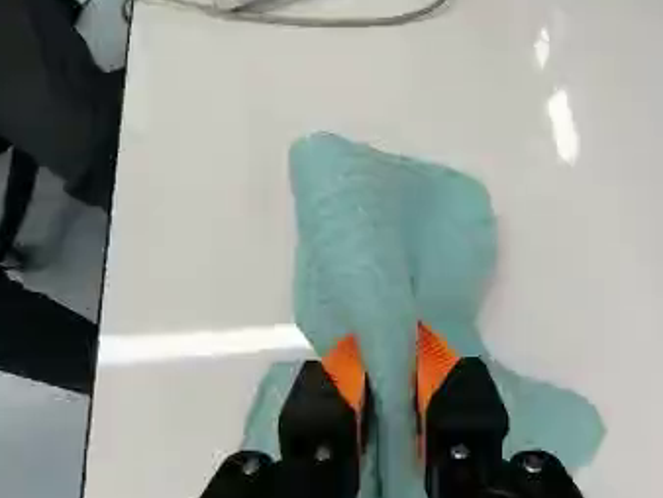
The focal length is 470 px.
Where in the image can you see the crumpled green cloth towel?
(428,238)

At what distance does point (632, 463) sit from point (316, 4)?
1.130 feet

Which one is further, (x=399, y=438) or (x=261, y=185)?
(x=261, y=185)

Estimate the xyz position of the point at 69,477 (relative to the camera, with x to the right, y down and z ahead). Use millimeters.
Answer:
(-539, 476, 1021)

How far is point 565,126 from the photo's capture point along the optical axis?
0.283 meters

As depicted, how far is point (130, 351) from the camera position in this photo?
26.4 cm

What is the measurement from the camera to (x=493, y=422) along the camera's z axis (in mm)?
118

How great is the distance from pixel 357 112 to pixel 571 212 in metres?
0.146

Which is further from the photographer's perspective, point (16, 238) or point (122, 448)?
point (16, 238)

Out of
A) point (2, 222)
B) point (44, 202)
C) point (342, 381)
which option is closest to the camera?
point (342, 381)

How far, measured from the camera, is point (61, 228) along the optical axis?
123.6cm

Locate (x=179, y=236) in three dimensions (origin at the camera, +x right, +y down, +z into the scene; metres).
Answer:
(-0.086, -0.007, 0.284)

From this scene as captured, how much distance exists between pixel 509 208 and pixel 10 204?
1.195 metres

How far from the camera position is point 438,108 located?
298mm

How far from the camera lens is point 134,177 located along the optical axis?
0.992 ft

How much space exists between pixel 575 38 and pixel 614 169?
102 mm

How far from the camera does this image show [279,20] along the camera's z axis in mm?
335

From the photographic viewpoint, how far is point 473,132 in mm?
289
